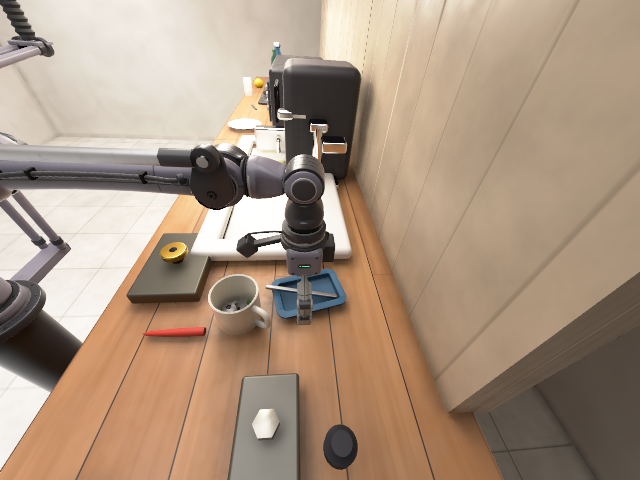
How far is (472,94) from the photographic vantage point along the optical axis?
1.127 feet

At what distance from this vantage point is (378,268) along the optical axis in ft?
2.108

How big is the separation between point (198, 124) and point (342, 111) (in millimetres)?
3333

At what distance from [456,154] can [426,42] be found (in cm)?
25.0

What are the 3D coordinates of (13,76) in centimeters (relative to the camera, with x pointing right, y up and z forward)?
(-347.5, 185.4, 283.0)

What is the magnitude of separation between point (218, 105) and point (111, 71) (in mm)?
1199

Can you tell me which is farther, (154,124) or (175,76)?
(154,124)

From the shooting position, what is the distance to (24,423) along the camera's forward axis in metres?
1.081

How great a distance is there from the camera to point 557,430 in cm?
117.2

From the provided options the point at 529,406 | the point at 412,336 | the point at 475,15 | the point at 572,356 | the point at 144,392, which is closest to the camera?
the point at 572,356

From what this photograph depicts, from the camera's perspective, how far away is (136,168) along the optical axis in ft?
0.926

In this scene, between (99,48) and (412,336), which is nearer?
(412,336)

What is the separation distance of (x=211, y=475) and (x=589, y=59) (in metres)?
0.612

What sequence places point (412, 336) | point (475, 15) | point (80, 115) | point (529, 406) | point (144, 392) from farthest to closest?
1. point (80, 115)
2. point (529, 406)
3. point (412, 336)
4. point (144, 392)
5. point (475, 15)

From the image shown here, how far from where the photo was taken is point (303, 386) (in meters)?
0.427

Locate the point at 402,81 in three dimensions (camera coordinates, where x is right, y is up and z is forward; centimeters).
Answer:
(18.7, 36.0, 56.7)

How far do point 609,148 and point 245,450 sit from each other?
19.22 inches

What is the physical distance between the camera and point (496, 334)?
1.003 feet

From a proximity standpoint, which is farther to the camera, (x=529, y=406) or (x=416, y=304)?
(x=529, y=406)

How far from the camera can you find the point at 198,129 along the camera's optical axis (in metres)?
3.442

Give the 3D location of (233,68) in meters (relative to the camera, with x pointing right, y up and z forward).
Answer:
(-1.045, 2.072, 3.017)

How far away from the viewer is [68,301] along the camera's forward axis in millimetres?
1531

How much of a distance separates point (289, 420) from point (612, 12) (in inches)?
20.81
